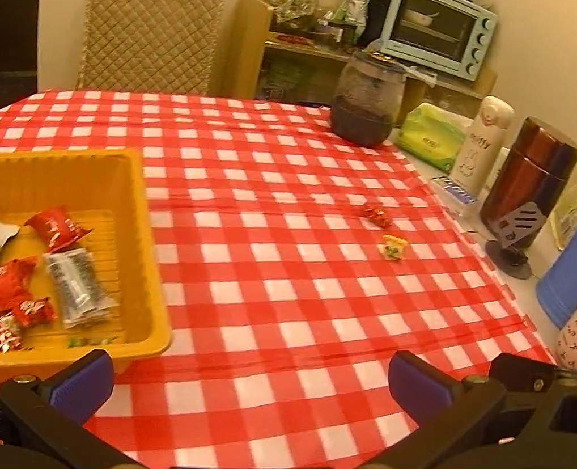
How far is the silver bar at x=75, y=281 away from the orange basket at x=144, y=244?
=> ~0.072 m
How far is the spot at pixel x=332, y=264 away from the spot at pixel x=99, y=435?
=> ~0.306 m
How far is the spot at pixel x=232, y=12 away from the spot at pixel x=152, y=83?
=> ~0.427 m
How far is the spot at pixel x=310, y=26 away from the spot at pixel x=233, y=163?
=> ~0.916 m
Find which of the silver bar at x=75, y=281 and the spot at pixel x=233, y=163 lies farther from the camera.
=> The spot at pixel x=233, y=163
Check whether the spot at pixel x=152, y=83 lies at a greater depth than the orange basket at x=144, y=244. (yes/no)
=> Yes
